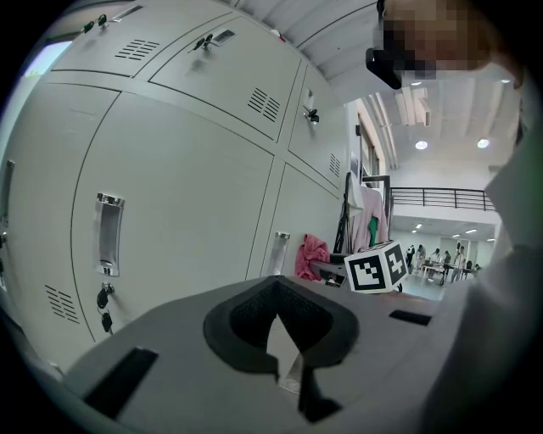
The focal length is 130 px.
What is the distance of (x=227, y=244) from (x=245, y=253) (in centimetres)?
3.8

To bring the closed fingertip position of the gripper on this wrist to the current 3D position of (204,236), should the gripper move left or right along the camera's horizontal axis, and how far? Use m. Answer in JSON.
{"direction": "left", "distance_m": 0.110}

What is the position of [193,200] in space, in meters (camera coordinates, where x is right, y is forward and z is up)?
(-0.113, 0.163, 0.021)

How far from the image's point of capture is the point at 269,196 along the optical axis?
241 mm

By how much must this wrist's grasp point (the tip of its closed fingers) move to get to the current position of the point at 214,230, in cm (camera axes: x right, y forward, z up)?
(-9.7, 7.4, 2.9)

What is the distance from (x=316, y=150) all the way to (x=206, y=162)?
0.284 meters

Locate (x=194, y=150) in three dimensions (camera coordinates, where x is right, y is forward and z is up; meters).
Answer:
(-0.113, 0.156, 0.093)

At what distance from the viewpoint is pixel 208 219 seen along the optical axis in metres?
0.178

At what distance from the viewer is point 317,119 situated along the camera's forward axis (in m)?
0.274

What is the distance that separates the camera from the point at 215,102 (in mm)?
161

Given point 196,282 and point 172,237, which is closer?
point 172,237

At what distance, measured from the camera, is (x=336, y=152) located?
0.393 metres

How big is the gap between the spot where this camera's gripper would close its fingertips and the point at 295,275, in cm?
22.5

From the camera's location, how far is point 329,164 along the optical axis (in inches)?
14.47

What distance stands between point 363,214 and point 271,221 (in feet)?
3.249

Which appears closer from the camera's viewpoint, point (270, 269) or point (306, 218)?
point (270, 269)

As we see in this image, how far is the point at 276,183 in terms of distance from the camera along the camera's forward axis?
0.813ft

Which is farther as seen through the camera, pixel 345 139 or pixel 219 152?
pixel 345 139

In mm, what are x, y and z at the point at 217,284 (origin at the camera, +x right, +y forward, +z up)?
(-93, 190, -117)

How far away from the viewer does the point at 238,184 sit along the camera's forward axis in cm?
20.3

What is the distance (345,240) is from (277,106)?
38.68 inches

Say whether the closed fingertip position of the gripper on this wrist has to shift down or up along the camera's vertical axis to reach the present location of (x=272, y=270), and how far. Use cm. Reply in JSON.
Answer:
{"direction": "down", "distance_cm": 6.6}

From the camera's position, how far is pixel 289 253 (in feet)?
0.941

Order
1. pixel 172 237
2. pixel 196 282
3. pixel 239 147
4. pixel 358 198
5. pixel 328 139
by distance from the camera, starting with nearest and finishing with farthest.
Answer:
pixel 172 237
pixel 196 282
pixel 239 147
pixel 328 139
pixel 358 198

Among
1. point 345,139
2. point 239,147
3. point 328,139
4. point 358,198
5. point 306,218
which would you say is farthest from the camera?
point 358,198

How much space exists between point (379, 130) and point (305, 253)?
16.881 feet
